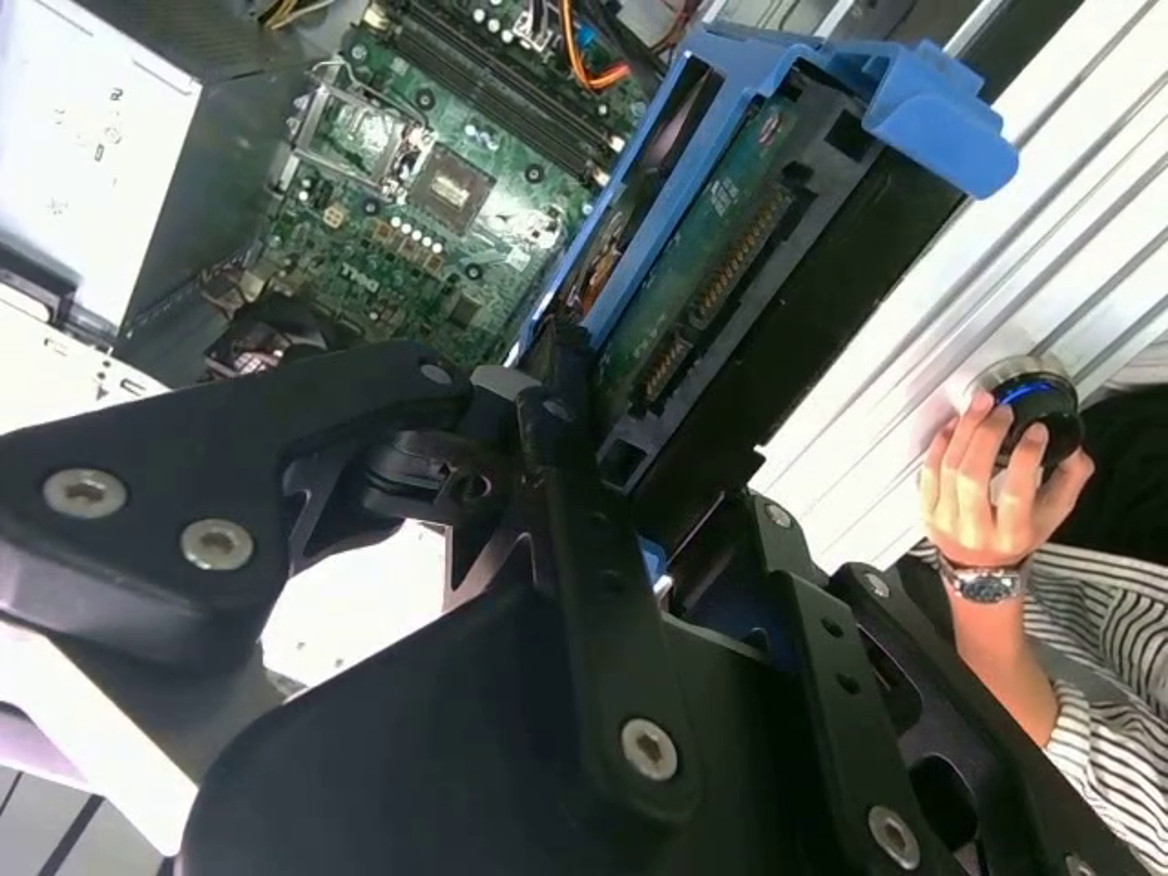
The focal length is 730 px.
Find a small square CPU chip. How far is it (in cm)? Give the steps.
Location: (451, 190)
Edges: (419, 171), (481, 207)
Size in the image = √((481 − 419)² + (207 − 171)²) = 72 px
Real size ≈ 4.2 cm
Distance from the camera = focal length × real size / size in the image = 730 × 4.2 / 72 = 42.6 cm
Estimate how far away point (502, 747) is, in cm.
6.6
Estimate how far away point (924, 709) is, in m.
0.10
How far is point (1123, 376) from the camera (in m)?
0.74
